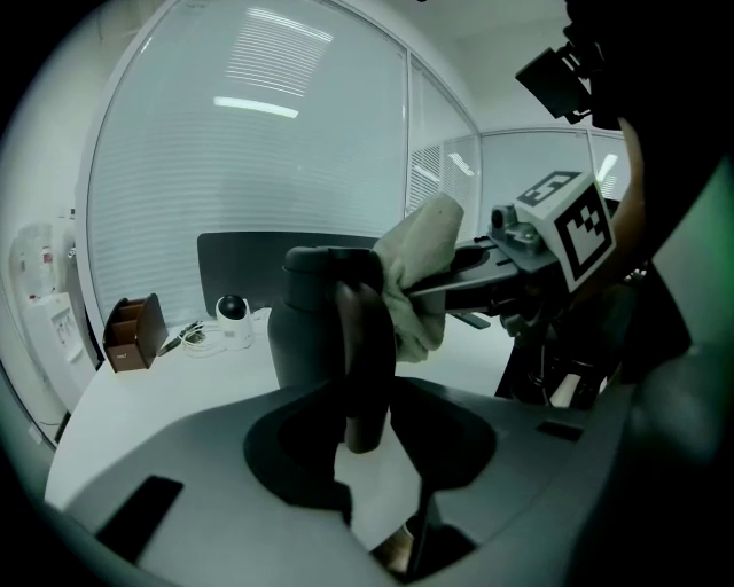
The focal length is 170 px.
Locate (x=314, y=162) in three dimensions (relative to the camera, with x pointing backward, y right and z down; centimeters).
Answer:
(-51.5, -18.7, -47.0)

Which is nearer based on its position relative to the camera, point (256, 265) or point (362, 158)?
point (256, 265)

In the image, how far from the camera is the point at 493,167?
51.02 inches

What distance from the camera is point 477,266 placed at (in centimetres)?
12.8

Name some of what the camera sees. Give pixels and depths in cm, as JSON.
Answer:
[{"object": "cloth", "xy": [426, 243], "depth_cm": 12.4}]

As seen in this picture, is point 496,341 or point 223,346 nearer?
point 223,346

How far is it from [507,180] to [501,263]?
202.3 centimetres

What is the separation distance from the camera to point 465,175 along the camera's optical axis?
1.209 m

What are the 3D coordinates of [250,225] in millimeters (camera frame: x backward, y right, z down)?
(-457, -362, -213)

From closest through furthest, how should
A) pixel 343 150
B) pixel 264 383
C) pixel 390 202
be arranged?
pixel 264 383 → pixel 343 150 → pixel 390 202

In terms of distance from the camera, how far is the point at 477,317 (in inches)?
21.86

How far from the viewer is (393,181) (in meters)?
0.750

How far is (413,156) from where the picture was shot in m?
0.775

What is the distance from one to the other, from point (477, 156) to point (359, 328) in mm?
2186

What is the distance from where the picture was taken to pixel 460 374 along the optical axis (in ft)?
0.998

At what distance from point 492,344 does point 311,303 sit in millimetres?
490

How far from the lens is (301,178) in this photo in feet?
1.663

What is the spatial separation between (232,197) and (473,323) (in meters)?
0.847
